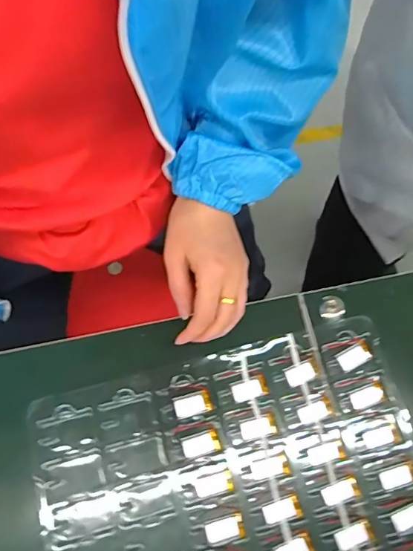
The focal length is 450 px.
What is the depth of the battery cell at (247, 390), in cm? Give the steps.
Edge pixels: (232, 396), (265, 382)
Physical size ≈ 3.4 cm
Apparent size = √((265 - 232)² + (396 - 382)²) = 36 px
Distance = focal length · physical size / apparent size = 450 · 3.4 / 36 = 42.5 cm
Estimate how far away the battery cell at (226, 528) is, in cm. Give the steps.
Edge pixels: (206, 537), (243, 524)
Physical size ≈ 3.4 cm
Apparent size = √((243 - 206)² + (537 - 524)²) = 39 px
Distance = focal length · physical size / apparent size = 450 · 3.4 / 39 = 39.2 cm
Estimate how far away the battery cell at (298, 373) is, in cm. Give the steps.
Edge pixels: (287, 380), (314, 368)
Physical size ≈ 2.9 cm
Apparent size = √((314 - 287)² + (380 - 368)²) = 30 px
Distance = focal length · physical size / apparent size = 450 · 2.9 / 30 = 43.5 cm
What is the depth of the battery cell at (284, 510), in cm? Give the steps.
Edge pixels: (263, 516), (299, 504)
Physical size ≈ 3.3 cm
Apparent size = √((299 - 263)² + (516 - 504)²) = 38 px
Distance = focal length · physical size / apparent size = 450 · 3.3 / 38 = 39.1 cm
